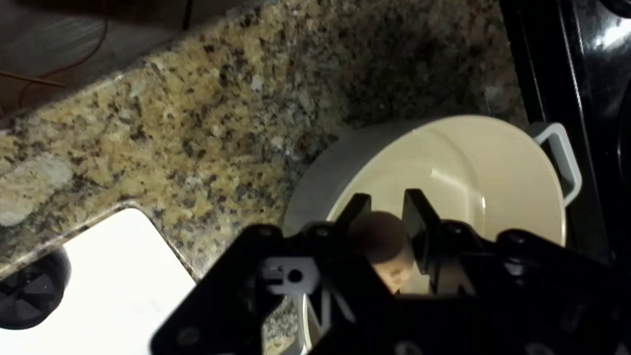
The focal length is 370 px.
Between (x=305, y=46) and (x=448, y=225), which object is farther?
(x=305, y=46)

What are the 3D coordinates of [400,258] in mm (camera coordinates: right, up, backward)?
(30, -29, -132)

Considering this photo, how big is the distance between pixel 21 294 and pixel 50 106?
25.5 cm

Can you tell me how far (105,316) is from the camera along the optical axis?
0.455 m

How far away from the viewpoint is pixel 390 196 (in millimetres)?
370

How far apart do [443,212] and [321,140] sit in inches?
6.13

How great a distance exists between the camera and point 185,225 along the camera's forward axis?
312 millimetres

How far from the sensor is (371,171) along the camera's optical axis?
0.352 meters

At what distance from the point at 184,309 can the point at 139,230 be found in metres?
0.240

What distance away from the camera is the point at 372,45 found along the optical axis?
1.106 ft

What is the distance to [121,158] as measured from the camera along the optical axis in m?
0.284

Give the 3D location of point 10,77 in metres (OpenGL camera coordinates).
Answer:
(-0.741, 0.244, -0.912)

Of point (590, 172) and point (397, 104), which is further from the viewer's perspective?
point (590, 172)

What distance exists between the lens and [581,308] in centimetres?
10.0

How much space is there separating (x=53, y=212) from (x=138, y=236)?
0.199 feet

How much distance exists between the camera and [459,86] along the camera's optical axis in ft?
1.248

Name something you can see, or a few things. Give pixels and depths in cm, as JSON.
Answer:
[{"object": "sink", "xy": [125, 270], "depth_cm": 30.7}, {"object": "cooking stick", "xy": [381, 238], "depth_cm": 13.1}]

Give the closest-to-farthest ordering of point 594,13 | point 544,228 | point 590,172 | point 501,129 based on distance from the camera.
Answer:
point 501,129 < point 544,228 < point 594,13 < point 590,172
